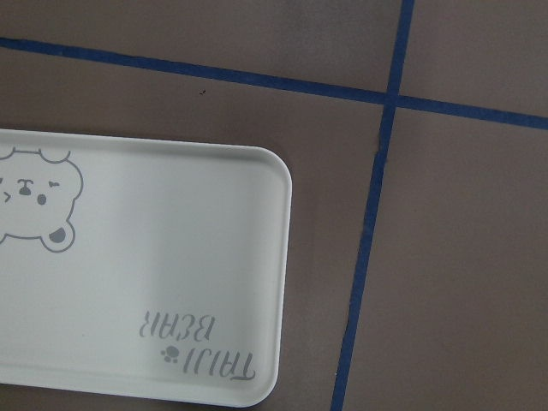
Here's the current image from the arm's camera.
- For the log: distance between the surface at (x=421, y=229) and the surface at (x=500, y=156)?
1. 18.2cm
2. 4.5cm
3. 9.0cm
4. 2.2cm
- 3
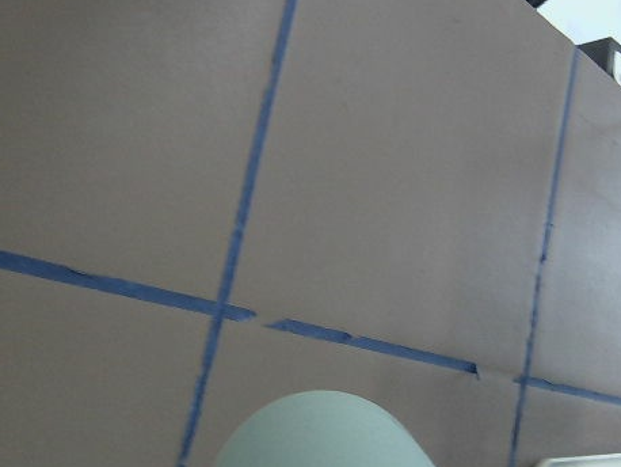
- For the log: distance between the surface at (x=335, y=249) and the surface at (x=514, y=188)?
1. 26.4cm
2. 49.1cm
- 1
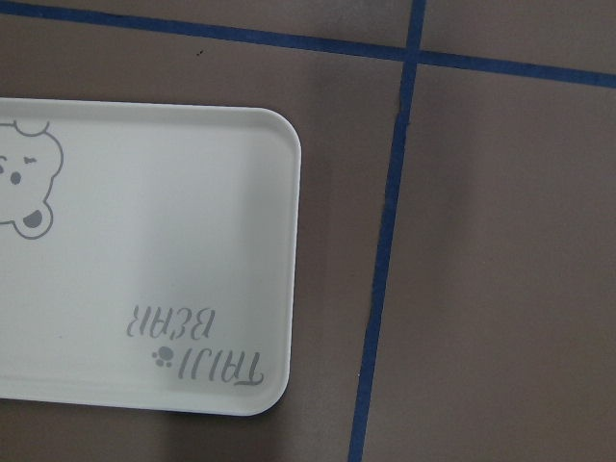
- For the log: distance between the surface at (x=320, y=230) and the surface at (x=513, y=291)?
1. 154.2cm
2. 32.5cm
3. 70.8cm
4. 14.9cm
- 4
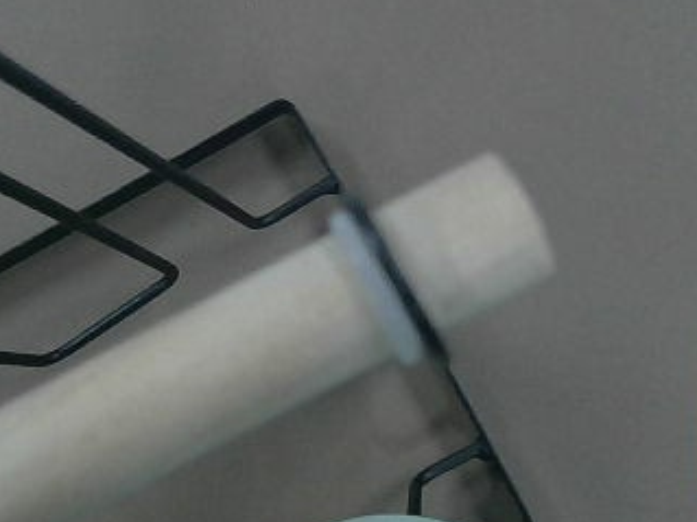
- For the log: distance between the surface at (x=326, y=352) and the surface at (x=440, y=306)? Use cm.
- 1.2cm.
